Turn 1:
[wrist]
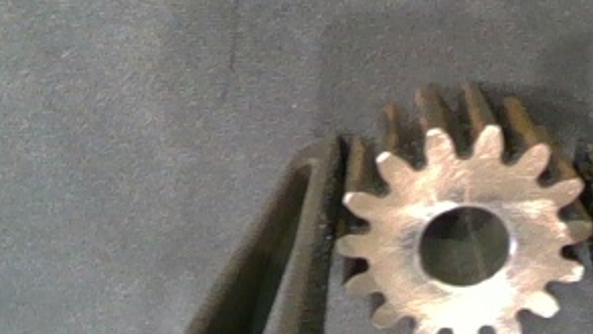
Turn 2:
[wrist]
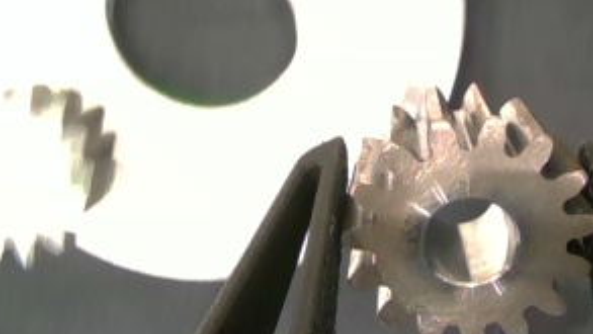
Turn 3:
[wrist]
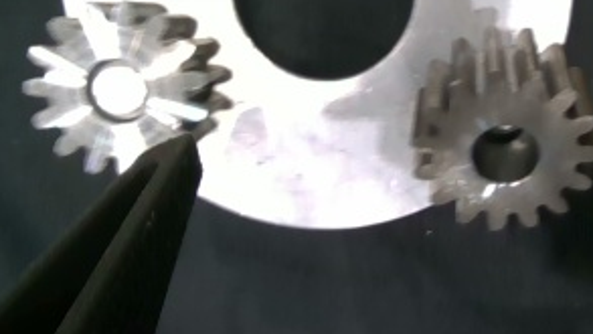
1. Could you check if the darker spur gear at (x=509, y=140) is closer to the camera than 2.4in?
no
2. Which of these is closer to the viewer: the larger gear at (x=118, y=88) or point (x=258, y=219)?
the larger gear at (x=118, y=88)
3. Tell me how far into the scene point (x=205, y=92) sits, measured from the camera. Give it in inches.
6.6in
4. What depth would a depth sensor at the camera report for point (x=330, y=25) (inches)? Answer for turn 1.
4.7in
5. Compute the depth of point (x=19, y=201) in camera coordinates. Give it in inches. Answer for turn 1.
5.5in
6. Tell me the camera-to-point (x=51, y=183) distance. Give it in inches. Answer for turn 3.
8.3in
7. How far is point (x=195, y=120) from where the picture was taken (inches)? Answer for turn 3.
6.6in
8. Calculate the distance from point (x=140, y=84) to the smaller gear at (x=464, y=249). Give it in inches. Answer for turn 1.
2.6in
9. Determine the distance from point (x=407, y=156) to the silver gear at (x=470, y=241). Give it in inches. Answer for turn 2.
0.8in
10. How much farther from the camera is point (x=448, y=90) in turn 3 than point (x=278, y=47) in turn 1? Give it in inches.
1.1in
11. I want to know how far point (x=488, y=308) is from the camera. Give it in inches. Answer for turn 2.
4.3in
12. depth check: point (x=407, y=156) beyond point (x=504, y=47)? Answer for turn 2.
no
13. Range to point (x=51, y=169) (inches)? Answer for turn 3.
8.2in
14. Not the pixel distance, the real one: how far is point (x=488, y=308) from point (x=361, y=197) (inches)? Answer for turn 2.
1.2in
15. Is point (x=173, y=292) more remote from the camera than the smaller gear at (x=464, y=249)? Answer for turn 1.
yes
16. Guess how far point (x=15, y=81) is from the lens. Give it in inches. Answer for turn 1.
5.1in
